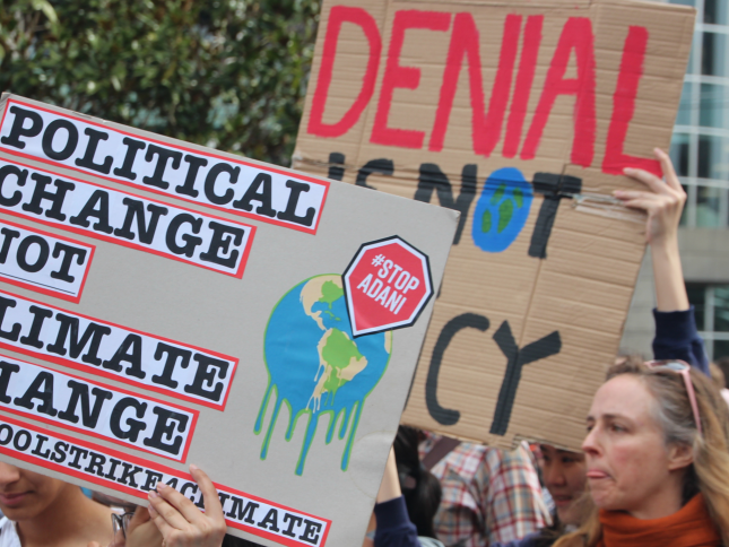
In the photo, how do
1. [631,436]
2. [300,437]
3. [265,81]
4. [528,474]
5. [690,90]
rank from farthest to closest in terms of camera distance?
[690,90] → [265,81] → [528,474] → [631,436] → [300,437]

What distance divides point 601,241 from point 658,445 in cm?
60

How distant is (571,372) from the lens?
2612 millimetres

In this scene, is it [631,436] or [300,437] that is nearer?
[300,437]

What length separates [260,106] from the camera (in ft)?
22.4

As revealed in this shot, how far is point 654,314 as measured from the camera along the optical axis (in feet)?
9.15

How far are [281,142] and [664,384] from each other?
186 inches

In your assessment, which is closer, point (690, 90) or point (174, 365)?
point (174, 365)

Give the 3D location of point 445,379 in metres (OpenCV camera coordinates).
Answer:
(0.24, 0.31, 2.68)

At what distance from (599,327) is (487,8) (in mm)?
1032

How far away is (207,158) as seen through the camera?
1973mm

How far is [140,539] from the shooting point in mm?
1884

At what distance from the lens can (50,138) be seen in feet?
6.49

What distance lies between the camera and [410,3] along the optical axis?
2875mm

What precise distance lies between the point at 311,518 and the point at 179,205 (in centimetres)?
73

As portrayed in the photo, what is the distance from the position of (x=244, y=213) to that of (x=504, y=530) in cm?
204

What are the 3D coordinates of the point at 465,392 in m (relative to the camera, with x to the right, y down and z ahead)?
(0.29, 0.35, 2.65)

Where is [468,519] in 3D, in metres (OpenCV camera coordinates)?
(0.42, 0.98, 3.61)

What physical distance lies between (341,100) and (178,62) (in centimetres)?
354

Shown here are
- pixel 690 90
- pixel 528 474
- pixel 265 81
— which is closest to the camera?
pixel 528 474

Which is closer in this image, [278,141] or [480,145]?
[480,145]

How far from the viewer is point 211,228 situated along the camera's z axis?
197cm

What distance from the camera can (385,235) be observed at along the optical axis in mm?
1924
